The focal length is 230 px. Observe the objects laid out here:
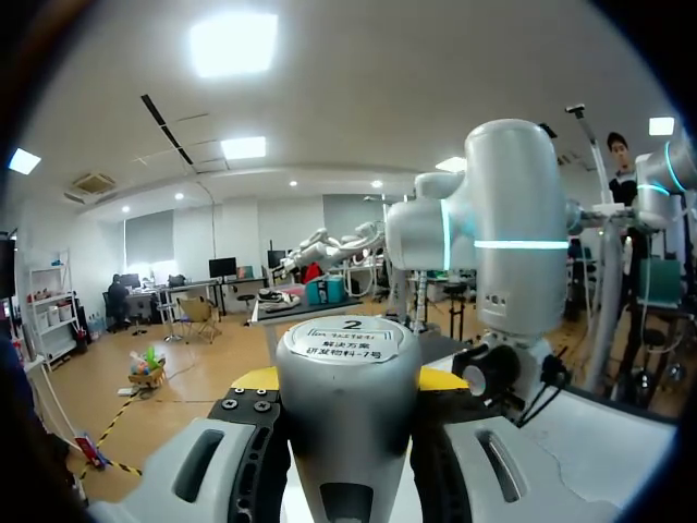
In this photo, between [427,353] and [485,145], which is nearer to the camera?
[485,145]

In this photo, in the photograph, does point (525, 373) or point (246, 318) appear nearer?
point (525, 373)

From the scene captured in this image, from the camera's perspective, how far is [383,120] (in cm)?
234.7

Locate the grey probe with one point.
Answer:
(346, 339)

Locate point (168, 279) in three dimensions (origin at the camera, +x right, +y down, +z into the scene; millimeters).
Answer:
(-4047, 205, 3818)

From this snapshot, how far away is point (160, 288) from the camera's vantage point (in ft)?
11.278

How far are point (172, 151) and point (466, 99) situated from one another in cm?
356.3

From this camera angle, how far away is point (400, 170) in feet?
13.632

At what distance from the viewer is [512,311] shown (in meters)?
0.154

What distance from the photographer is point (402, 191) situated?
199.72 inches

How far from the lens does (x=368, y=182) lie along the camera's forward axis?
4482 millimetres

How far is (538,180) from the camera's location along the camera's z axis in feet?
0.416

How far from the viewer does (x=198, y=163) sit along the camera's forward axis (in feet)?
8.468

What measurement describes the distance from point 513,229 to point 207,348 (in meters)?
3.431

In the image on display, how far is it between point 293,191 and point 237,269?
6.583 ft

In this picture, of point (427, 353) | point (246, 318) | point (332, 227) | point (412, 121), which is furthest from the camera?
point (332, 227)

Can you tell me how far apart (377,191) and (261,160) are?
2.742 m

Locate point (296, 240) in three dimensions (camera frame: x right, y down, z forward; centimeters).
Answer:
(-122.8, -63.7, 480.3)
